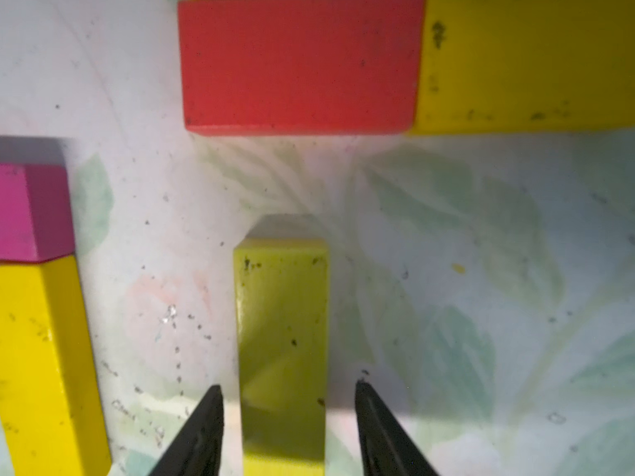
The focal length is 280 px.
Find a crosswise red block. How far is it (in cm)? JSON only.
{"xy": [308, 64], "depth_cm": 7.1}
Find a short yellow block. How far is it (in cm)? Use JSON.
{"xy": [554, 55], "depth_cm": 6.6}
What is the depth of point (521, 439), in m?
0.10
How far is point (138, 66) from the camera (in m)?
0.09
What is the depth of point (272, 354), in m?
0.08
